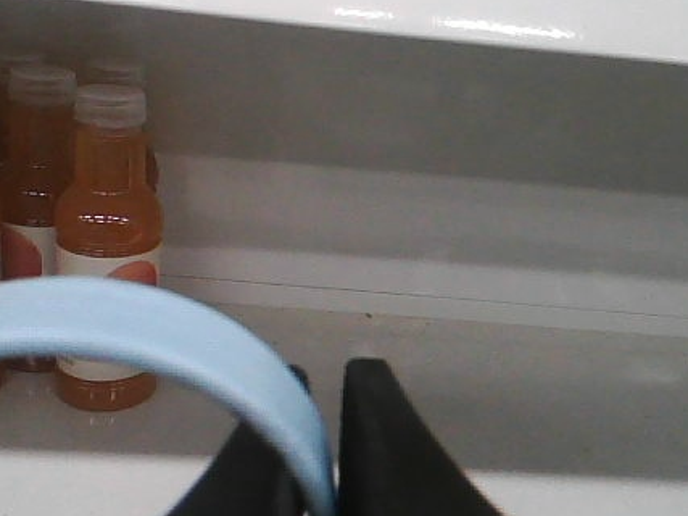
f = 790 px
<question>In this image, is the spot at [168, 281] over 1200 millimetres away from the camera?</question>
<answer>no</answer>
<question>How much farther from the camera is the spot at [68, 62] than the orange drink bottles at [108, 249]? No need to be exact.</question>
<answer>roughly 117 millimetres</answer>
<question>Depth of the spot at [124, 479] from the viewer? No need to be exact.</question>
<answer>roughly 458 millimetres</answer>
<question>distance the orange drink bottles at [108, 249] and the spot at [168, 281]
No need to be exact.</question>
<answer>roughly 186 millimetres</answer>
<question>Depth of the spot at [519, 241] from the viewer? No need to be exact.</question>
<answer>roughly 669 millimetres</answer>
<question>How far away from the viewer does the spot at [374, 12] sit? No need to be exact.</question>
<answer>roughly 233 millimetres</answer>
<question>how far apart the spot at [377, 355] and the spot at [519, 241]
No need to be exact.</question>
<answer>roughly 159 millimetres</answer>
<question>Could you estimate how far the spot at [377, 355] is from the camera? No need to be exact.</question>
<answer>roughly 618 millimetres</answer>
